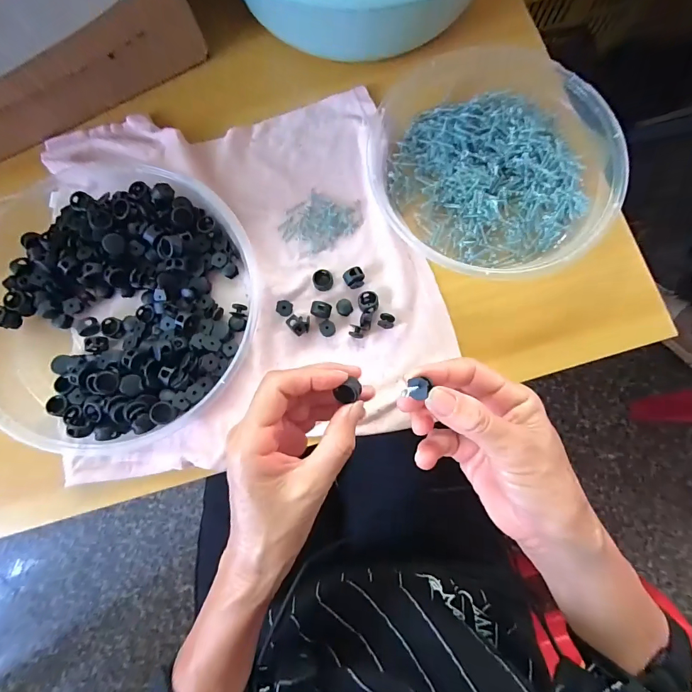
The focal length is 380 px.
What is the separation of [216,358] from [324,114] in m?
0.25

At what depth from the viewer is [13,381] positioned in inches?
11.93

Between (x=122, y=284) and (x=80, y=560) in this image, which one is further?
(x=80, y=560)

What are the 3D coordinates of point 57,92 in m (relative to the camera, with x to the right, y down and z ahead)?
(-0.249, -0.218, 0.327)

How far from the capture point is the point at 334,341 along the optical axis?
1.062 feet

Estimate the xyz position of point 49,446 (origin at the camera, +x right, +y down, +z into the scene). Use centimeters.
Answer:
(-23.8, 8.1, 30.4)

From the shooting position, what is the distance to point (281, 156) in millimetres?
348

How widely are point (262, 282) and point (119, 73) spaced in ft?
0.76

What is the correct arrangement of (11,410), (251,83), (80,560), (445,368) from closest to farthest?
(445,368), (11,410), (251,83), (80,560)

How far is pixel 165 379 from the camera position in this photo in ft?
0.96

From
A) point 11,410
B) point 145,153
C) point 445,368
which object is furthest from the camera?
point 145,153

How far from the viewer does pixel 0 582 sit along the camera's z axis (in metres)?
0.78

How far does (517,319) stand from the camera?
0.33 metres

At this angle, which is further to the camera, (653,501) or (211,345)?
(653,501)

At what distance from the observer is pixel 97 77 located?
1.094 ft

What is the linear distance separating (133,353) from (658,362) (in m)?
1.06

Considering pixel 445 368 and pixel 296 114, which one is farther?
pixel 296 114

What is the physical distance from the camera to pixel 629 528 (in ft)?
2.59

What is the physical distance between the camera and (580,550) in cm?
21.6

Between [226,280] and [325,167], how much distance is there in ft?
0.45

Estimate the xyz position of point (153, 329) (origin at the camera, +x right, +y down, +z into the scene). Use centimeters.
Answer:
(-16.2, -1.4, 31.8)

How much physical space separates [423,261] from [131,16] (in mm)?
309

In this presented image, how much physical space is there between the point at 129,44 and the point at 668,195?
54.33 inches
